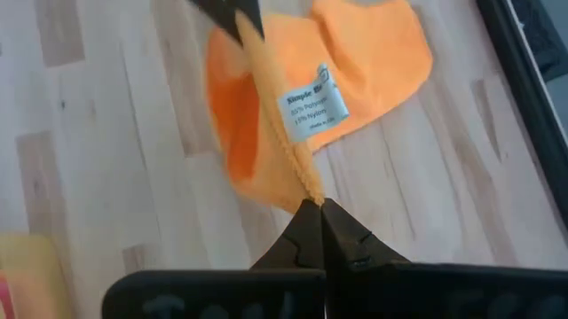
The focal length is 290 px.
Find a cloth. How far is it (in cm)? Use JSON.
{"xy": [366, 40], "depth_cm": 33.6}
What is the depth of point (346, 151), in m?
0.334
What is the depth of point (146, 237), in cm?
31.0
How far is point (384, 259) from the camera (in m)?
0.062
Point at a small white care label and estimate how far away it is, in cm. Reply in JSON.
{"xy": [314, 111], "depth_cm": 11.6}
